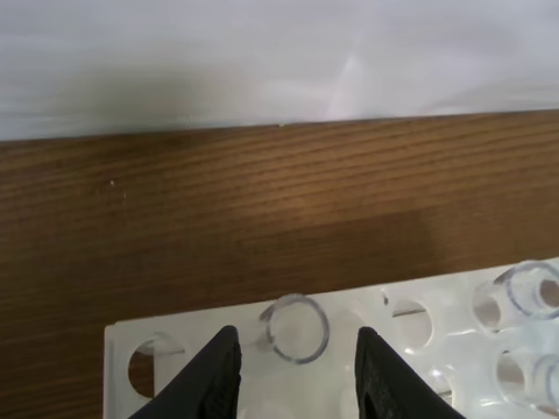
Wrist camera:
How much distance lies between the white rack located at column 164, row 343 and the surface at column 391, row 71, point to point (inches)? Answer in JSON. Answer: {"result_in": 8}
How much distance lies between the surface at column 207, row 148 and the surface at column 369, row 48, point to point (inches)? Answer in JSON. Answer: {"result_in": 5}
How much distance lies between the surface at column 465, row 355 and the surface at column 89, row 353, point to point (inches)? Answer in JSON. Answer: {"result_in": 7}
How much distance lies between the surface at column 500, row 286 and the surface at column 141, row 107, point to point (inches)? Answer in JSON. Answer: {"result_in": 9}
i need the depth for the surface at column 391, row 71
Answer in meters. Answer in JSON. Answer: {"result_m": 0.24}
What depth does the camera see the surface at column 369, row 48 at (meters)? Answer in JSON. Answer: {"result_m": 0.22}
